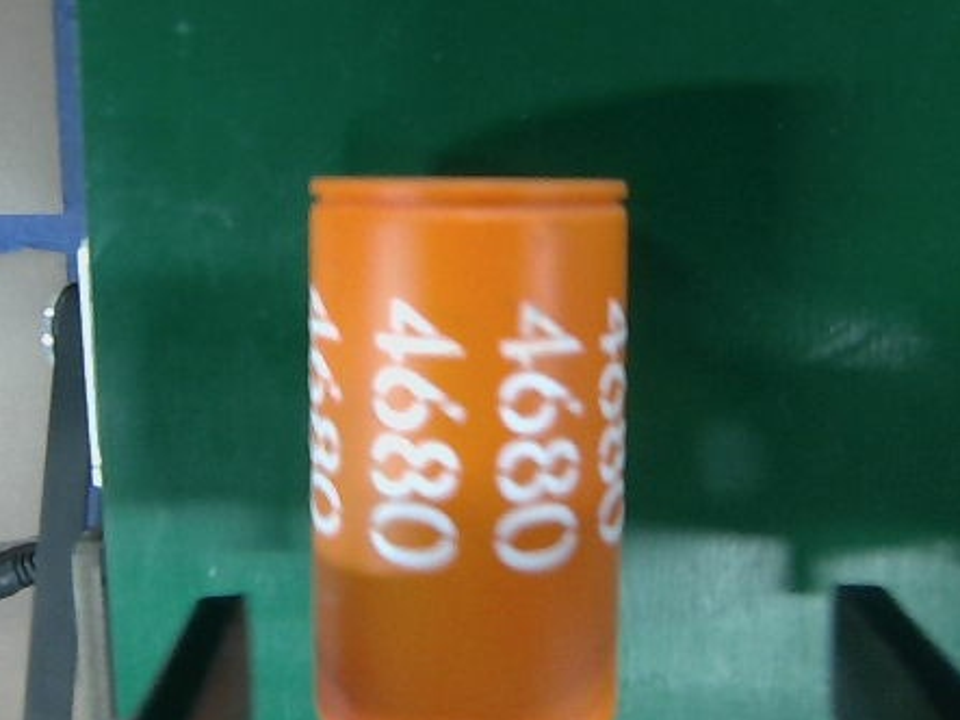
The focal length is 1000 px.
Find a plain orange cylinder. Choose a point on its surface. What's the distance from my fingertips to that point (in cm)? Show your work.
Where the fingertips would meet: pixel (532, 618), depth ≈ 16.0 cm
Plain orange cylinder: pixel (464, 296), depth ≈ 12.4 cm
Forward = object depth − fingertip depth = 12.4 − 16.0 = -3.6 cm
Right of the fingertips ≈ -1.1 cm
Down from the fingertips ≈ -5.3 cm
Total distance = √(forward² + right² + down²) = √((-3.6)² + (-1.1)² + (-5.3)²) = 6.5 cm
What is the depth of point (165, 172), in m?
0.174
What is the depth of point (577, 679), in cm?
13.1
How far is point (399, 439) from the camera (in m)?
0.126
